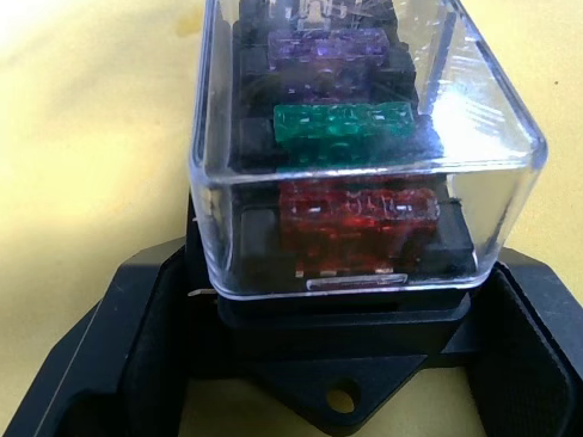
the fuse box at (341,324) z distance from camera	7.2 centimetres
lens-to-surface at (338,96) distance	8.4 centimetres
closest to lens, the surface at (12,104) or the surface at (169,404)	the surface at (169,404)
the surface at (304,344) camera depth	7.4 centimetres
lens-to-surface at (523,172) distance	6.1 centimetres
